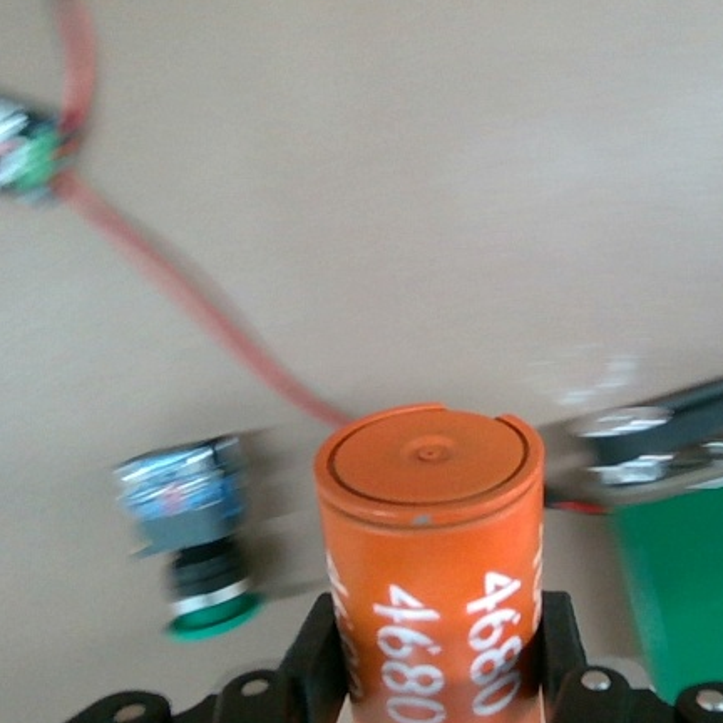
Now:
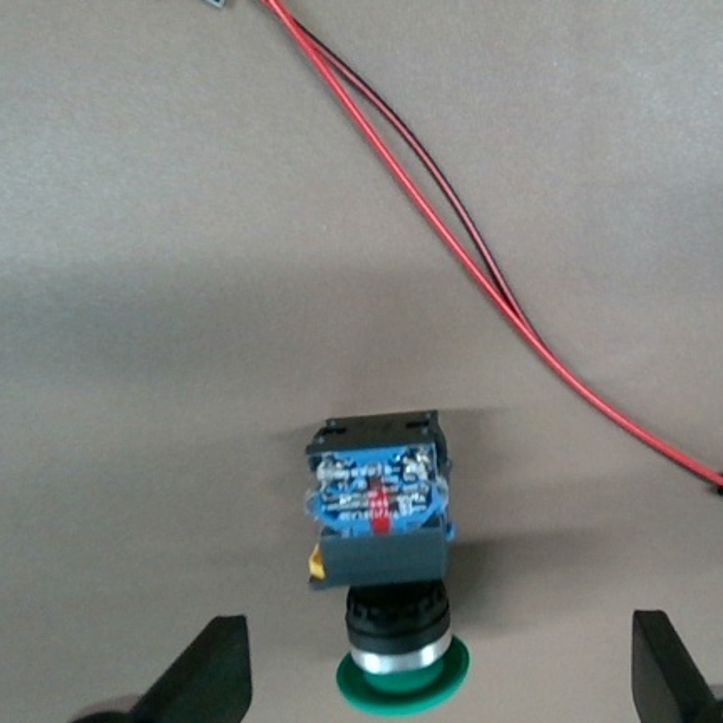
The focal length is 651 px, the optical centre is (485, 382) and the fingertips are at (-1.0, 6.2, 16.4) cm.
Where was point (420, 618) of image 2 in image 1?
[214, 568]
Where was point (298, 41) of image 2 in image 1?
[108, 232]
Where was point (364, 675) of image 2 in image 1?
[186, 616]
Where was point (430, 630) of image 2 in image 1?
[223, 576]
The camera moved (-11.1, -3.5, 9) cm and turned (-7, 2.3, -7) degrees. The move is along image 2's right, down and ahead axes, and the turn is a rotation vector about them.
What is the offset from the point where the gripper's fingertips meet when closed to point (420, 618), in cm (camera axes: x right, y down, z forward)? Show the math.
Match in image 1: (214, 568)
Lens distortion: small
With the camera's turn undone = (214, 568) rotated by (7, -2.3, 7) degrees = (174, 452)
Parallax in x = 174 - 420 = -246 px
Pixels from centre = 174 - 485 = -311 px
Depth = (focal length × move right - pixels from centre × move ahead) / parallax = (651 × (-11.1) - (-311) × 9) / (-246) = (-7226.1 - (-2799)) / (-246) = -4427.1 / (-246) = 18.0 cm
Right of the camera = (x - centre x) × depth / focal length = (420 - 485) × 18.0 / 651 = -1.8 cm
Down from the camera = (y - centre y) × depth / focal length = (618 - 382) × 18.0 / 651 = 6.5 cm
Offset = (right, down, depth) - fingertips = (-1.8, 6.5, 18.0) - (-1.0, 6.2, 16.4) = (-0.8, 0.3, 1.6) cm
Would closing now pinch that exact spot? no
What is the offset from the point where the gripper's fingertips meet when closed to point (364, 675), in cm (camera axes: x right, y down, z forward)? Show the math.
Match in image 1: (186, 616)
Lens distortion: small
With the camera's turn undone = (186, 616) rotated by (7, -2.3, 7) degrees = (143, 495)
Parallax in x = 143 - 364 = -221 px
Pixels from centre = 143 - 485 = -342 px
Depth = (focal length × move right - pixels from centre × move ahead) / parallax = (651 × (-11.1) - (-342) × 9) / (-221) = (-7226.1 - (-3078)) / (-221) = -4148.1 / (-221) = 18.8 cm
Right of the camera = (x - centre x) × depth / focal length = (364 - 485) × 18.8 / 651 = -3.5 cm
Down from the camera = (y - centre y) × depth / focal length = (675 - 382) × 18.8 / 651 = 8.5 cm
Offset = (right, down, depth) - fingertips = (-3.5, 8.5, 18.8) - (-1.0, 6.2, 16.4) = (-2.5, 2.3, 2.4) cm
Would closing now pinch that exact spot? no
